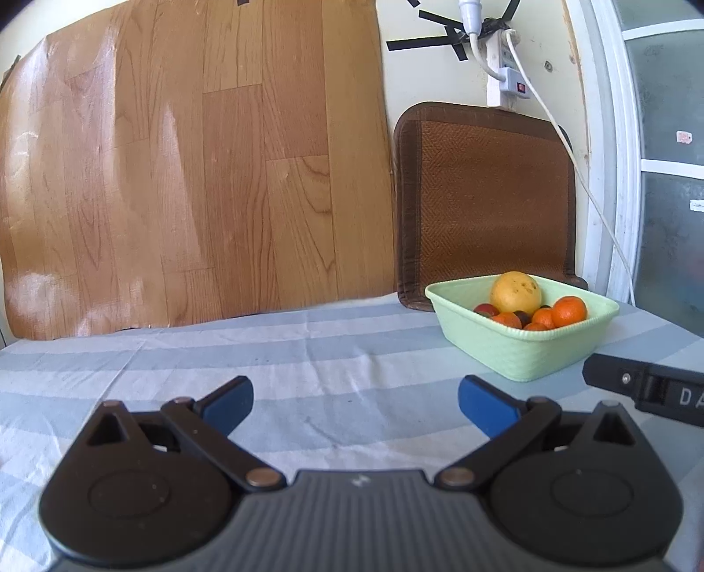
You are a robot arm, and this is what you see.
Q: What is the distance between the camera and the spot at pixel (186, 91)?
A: 35.4cm
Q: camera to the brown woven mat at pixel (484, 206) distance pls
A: 48.4cm
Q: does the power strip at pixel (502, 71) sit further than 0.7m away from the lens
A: no
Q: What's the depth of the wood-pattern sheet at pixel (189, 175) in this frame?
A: 39.9cm
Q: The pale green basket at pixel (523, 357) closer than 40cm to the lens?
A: yes
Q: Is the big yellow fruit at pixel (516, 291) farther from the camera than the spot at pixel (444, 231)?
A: no
